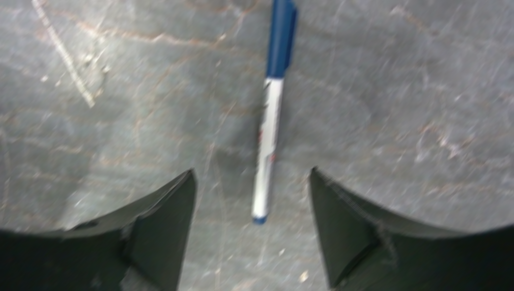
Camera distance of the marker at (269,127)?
Roughly 6.3 in.
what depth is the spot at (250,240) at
That's 7.9 in.
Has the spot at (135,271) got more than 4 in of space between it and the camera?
No.
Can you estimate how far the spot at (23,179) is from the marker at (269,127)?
Roughly 6.4 in.
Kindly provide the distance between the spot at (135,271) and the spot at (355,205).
Estimated: 2.9 in.
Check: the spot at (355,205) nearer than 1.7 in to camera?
No.
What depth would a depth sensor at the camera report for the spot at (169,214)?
Maybe 3.9 in.
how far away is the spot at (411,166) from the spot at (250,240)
Estimated: 5.2 in.
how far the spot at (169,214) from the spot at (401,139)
About 6.3 in.
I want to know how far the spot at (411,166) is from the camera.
Its depth is about 7.5 in.
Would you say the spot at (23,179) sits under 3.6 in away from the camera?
No.
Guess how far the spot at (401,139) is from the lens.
That's 7.1 in.
